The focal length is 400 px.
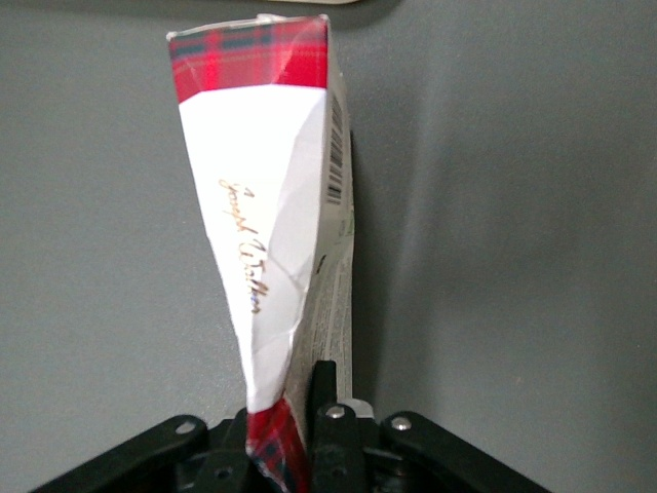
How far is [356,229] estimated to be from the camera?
0.196 meters

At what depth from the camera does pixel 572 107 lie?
0.599 ft

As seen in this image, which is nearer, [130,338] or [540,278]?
[540,278]

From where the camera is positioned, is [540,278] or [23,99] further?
[23,99]

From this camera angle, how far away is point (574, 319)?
18.6 centimetres

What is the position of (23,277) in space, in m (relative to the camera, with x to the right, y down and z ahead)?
(-0.170, 0.014, 0.218)

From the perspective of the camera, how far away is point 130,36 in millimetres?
206

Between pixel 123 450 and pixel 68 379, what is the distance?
0.149 metres

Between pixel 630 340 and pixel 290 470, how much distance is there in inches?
6.87

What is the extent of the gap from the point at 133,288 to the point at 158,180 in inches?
2.31

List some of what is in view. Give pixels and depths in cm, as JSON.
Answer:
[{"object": "carton", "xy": [273, 236], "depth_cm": 9.1}]

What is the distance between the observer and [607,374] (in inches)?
7.31

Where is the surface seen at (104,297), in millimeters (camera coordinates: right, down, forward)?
(-122, 24, 213)

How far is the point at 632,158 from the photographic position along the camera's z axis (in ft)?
0.593

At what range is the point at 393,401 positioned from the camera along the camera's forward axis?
0.647 feet

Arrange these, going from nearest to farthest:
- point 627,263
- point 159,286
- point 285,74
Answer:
point 285,74 < point 627,263 < point 159,286

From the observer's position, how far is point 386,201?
0.194 meters

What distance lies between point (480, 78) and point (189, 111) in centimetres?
14.9
